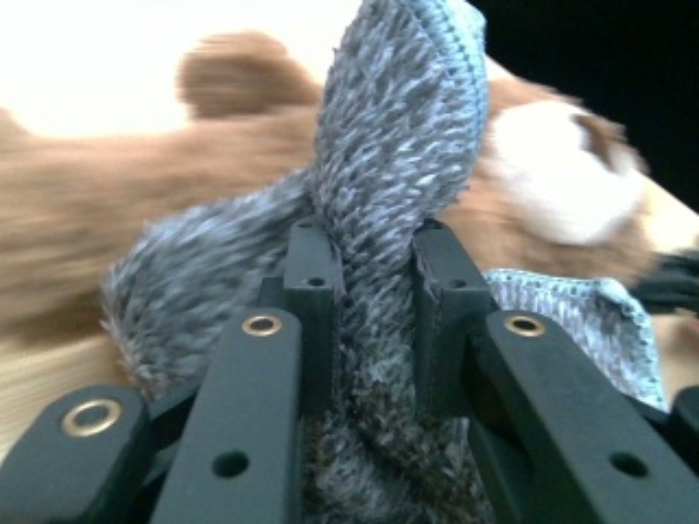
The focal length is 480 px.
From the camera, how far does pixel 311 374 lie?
0.284ft

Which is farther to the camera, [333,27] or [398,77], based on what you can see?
[333,27]

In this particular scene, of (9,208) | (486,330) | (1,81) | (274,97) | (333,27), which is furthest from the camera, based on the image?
(333,27)

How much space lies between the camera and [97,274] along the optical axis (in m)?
0.223

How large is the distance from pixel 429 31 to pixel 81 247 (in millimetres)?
204

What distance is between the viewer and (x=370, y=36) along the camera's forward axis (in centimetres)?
9.8

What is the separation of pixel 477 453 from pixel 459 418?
0.039 feet

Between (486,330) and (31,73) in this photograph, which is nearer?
(486,330)

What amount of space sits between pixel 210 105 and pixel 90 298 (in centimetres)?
17.3

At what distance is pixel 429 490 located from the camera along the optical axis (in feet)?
0.318

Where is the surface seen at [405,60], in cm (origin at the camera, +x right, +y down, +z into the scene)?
(1.1, -4.1, 9.7)

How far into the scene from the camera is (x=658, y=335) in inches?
12.05

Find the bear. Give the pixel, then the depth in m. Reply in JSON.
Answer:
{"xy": [7, 219], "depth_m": 0.228}

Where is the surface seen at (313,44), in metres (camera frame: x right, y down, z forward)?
(-0.033, -0.198, 0.430)

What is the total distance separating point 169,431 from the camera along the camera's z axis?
7.1cm

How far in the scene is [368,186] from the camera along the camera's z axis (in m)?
0.100

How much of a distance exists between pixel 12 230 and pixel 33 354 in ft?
0.235

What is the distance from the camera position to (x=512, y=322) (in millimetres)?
78
